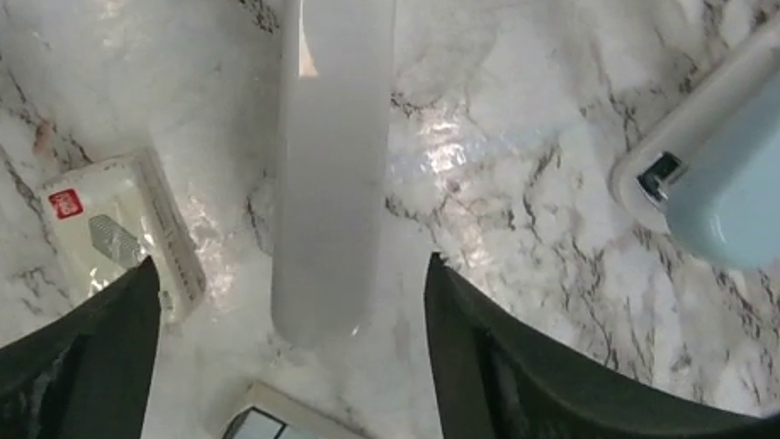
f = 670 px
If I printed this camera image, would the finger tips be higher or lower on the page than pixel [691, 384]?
Higher.
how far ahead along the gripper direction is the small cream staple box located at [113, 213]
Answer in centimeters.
4.5 centimeters.
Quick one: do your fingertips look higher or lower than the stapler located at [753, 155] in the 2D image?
Lower.
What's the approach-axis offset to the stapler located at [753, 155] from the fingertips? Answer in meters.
0.032 meters.
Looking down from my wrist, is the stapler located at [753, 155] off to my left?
No.
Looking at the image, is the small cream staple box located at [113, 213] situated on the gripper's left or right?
Left.
